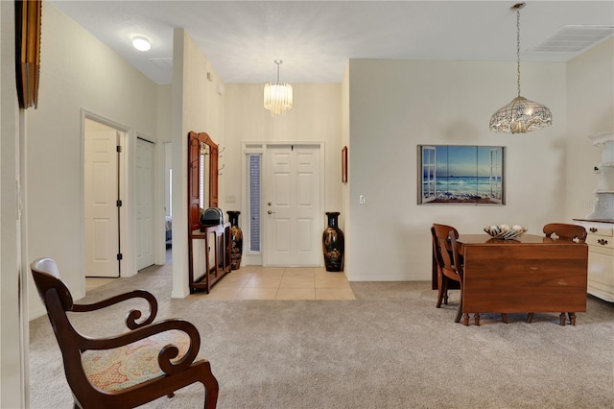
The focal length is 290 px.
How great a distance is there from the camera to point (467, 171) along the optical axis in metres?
4.04

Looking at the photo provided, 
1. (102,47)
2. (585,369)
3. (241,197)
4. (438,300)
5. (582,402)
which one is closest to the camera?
(582,402)

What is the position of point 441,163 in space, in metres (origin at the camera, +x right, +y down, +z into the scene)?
(1.85, -0.56, 4.04)

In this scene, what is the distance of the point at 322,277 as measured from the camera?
4152 mm

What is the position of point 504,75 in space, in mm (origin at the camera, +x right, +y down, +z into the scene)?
(2726, -1784, 4055)

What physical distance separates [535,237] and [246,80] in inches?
171

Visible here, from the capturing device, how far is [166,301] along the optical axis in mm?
3174

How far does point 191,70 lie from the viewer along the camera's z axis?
11.5 feet

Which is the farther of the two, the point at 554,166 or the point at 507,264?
the point at 554,166

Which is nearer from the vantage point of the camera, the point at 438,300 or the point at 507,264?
the point at 507,264

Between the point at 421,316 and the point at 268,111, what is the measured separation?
12.1 ft

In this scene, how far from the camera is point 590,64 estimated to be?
370 cm

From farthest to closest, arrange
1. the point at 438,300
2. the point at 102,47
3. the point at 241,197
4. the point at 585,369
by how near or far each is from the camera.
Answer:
the point at 241,197
the point at 102,47
the point at 438,300
the point at 585,369

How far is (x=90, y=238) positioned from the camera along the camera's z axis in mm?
4168

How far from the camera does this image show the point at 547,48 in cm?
367

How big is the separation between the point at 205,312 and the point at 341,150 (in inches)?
123

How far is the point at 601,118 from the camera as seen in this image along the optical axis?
3.55 metres

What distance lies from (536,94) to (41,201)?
19.9ft

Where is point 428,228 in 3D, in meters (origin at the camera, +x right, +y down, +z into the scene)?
(1.69, 0.33, 4.08)

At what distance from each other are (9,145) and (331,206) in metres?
4.17

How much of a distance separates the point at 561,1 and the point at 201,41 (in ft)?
12.4

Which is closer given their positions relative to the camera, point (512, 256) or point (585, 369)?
point (585, 369)

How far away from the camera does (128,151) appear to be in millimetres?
4164
